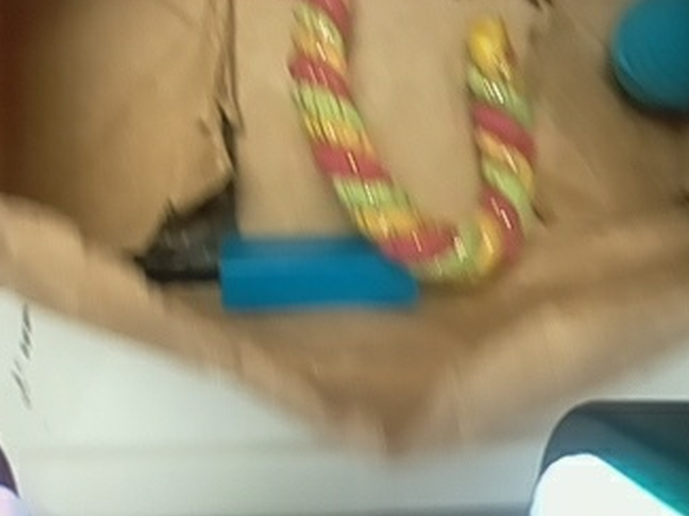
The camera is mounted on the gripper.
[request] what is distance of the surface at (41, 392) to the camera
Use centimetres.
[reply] 25.5
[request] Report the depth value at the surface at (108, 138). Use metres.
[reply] 0.243
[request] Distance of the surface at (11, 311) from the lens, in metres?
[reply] 0.253
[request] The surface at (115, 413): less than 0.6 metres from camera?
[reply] Yep
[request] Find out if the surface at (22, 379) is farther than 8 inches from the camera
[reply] Yep
